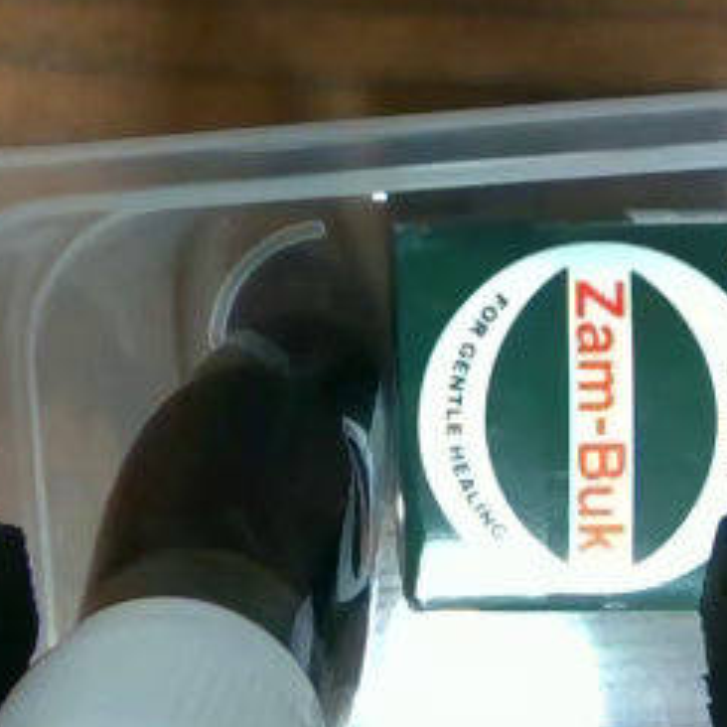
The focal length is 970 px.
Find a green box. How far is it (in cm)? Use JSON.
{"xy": [597, 332], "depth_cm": 15.0}
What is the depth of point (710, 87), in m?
0.177
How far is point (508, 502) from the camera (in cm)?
15.1
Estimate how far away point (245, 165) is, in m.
0.181
